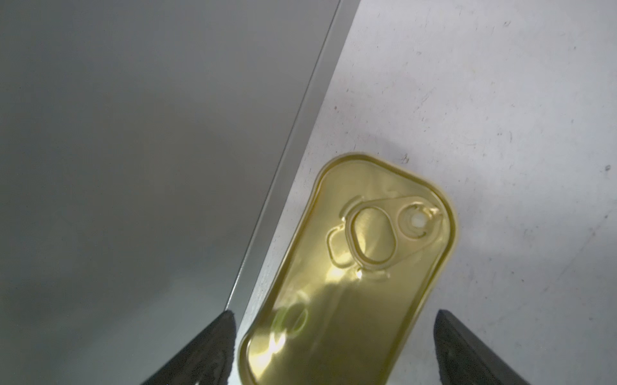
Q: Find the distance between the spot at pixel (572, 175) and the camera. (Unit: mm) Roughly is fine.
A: 111 mm
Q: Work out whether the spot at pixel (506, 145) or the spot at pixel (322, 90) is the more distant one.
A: the spot at pixel (322, 90)
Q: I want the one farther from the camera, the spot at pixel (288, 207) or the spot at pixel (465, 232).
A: the spot at pixel (288, 207)
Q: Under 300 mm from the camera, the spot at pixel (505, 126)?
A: yep
